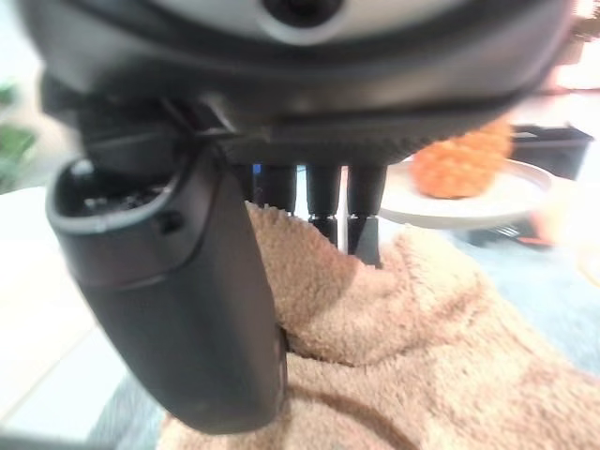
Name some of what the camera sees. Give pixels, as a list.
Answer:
- cloth (412, 356)
- white plate (506, 192)
- bumpy orange fruit (464, 159)

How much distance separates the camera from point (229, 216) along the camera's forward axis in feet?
0.19

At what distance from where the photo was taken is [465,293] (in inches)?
3.76

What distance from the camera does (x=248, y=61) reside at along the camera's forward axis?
44mm

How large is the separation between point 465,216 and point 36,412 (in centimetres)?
30.5

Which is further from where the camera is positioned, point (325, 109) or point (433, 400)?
point (433, 400)

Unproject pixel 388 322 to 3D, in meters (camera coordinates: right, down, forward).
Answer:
(0.028, 0.027, 0.087)

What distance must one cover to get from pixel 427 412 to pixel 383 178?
3.14 inches

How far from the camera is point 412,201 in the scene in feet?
0.89

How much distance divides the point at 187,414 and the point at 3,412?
13.7cm

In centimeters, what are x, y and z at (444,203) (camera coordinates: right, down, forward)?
(13.4, -2.8, 26.1)

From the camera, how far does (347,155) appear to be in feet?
0.25

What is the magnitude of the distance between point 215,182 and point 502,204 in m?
0.27

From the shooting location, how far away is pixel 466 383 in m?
0.09

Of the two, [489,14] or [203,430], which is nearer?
[489,14]

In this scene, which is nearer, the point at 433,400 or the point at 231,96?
the point at 231,96

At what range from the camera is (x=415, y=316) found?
9.0 cm

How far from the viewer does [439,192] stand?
270mm
